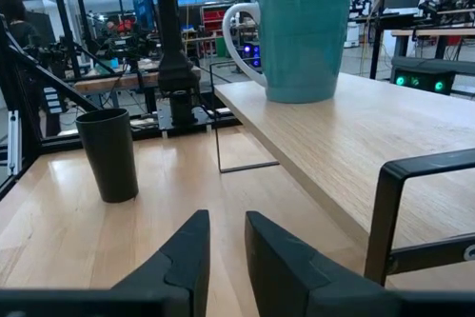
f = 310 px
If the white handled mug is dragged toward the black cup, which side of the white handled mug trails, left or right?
right

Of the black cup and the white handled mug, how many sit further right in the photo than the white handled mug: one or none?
none

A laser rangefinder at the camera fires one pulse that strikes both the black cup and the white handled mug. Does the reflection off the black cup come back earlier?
no

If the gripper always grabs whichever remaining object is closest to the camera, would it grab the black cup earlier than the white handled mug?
no

